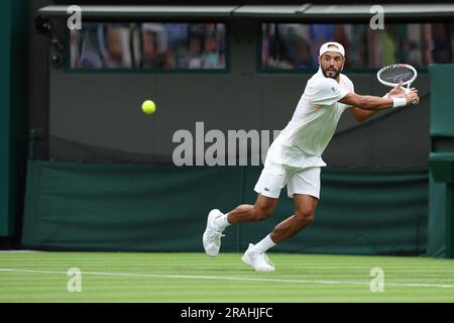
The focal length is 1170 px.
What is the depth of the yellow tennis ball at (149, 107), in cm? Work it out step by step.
Endpoints: (141, 106), (156, 106)
Actual span ≈ 22.1 cm
Span in the image = 156 − 141 = 15 px
Depth = focal length × actual span / span in the image = 1170 × 22.1 / 15 = 1723.8 cm
